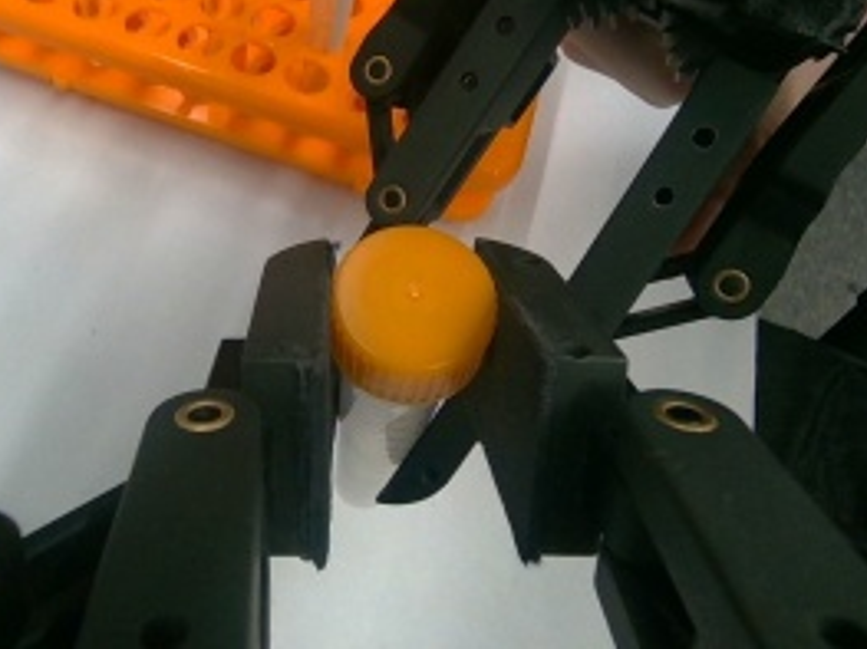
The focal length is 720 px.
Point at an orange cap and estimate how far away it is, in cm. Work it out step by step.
Pixel: (417, 291)
Opposite edges: (415, 228), (415, 403)
Size in the image = 403 − 228 = 175 px
Real size ≈ 2.0 cm
Depth = focal length × real size ÷ size in the image = 720 × 2.0 ÷ 175 = 8.2 cm
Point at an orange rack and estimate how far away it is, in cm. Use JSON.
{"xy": [206, 64], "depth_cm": 27.4}
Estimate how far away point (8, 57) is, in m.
0.30
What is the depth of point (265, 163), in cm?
31.5
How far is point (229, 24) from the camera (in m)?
0.29
